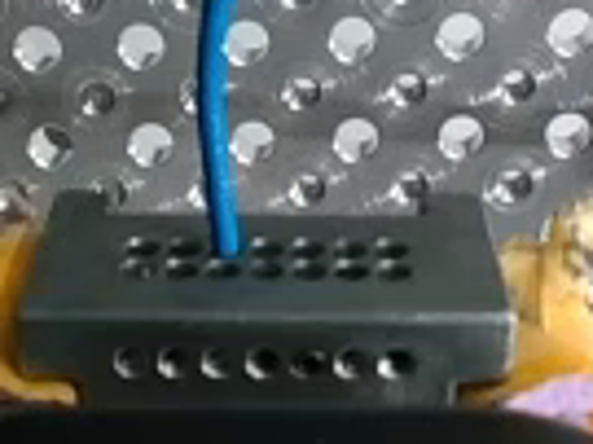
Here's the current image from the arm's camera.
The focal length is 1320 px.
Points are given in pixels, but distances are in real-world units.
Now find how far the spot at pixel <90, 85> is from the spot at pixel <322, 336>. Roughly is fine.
Approximately 15 centimeters.
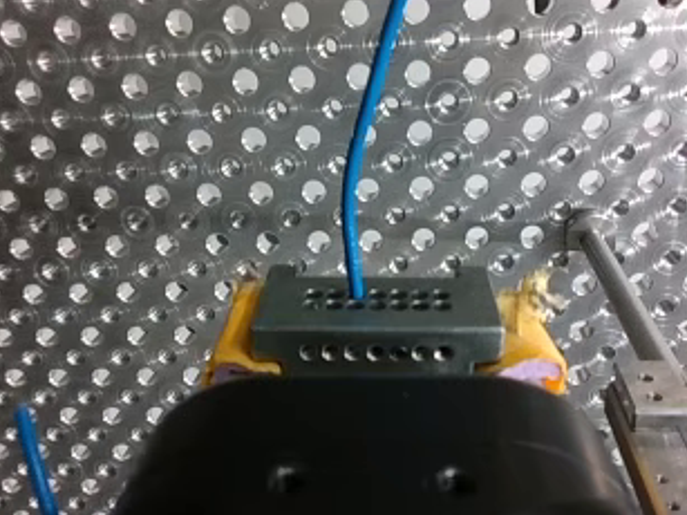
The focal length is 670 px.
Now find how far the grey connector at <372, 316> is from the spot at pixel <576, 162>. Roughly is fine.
Approximately 14 centimeters.
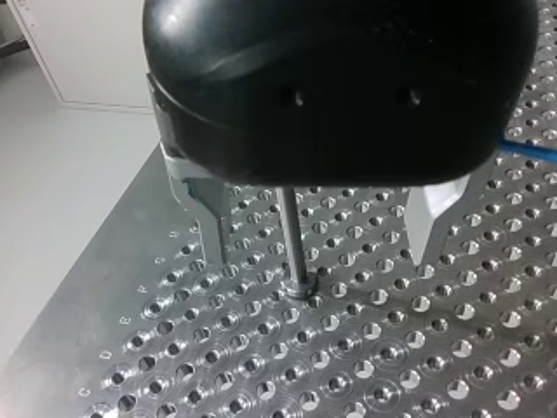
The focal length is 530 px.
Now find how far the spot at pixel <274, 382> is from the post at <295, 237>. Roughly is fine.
Approximately 7 centimeters.
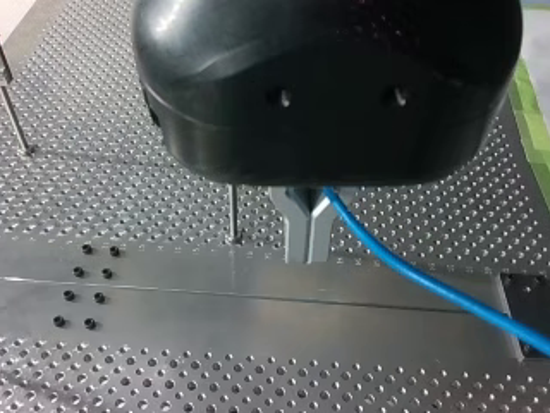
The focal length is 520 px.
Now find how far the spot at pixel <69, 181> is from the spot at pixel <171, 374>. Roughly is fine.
Approximately 29 centimeters.
